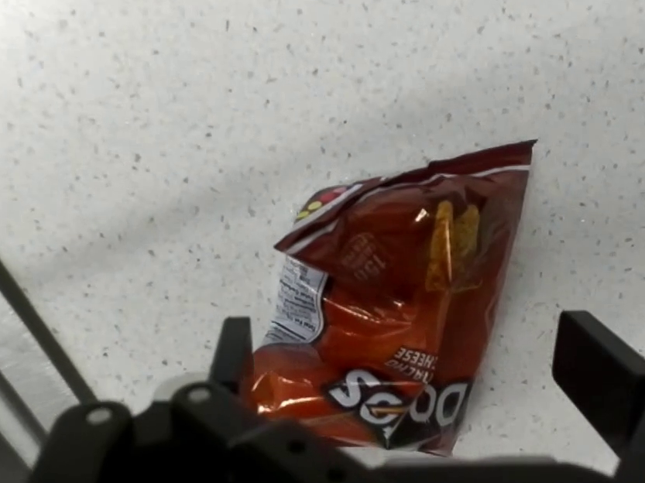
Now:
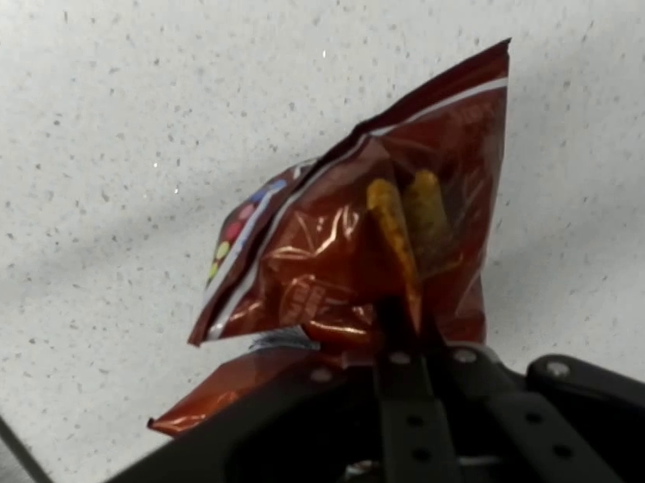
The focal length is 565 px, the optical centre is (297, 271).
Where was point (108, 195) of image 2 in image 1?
[253, 206]
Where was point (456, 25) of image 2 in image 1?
[622, 23]
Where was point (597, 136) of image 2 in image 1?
out of view
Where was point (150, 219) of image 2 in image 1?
hidden
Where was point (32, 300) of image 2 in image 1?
[168, 318]
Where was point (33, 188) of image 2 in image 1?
[178, 200]
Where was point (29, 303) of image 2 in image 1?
[164, 320]
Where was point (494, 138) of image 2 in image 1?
moved
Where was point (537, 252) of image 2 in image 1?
out of view
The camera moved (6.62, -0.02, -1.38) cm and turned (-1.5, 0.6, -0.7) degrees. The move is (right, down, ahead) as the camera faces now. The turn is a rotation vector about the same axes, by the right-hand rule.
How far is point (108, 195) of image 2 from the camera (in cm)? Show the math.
Match in image 1: (253, 206)
Lens distortion: small
Corrected for the turn = (253, 206) rotated by (1.5, -0.6, 0.7) degrees = (248, 190)
Parallax in x = 248 - 108 = 140 px
Pixels from centre = 248 - 297 = -49 px
Depth = (focal length * move right - pixels from centre * move ahead) / parallax = (565 * 6.62 - (-49) * (-1.38)) / 140 = (3740.3 - 67.62) / 140 = 3672.68 / 140 = 26.2 cm
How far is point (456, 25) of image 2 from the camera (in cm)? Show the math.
Match in image 1: (622, 23)
Lens distortion: small
Corrected for the turn = (622, 23) rotated by (1.5, -0.6, 0.7) degrees = (621, 11)
Parallax in x = 621 - 456 = 165 px
Pixels from centre = 621 - 297 = 324 px
Depth = (focal length * move right - pixels from centre * move ahead) / parallax = (565 * 6.62 - 324 * (-1.38)) / 165 = (3740.3 - (-447.12)) / 165 = 4187.42 / 165 = 25.4 cm
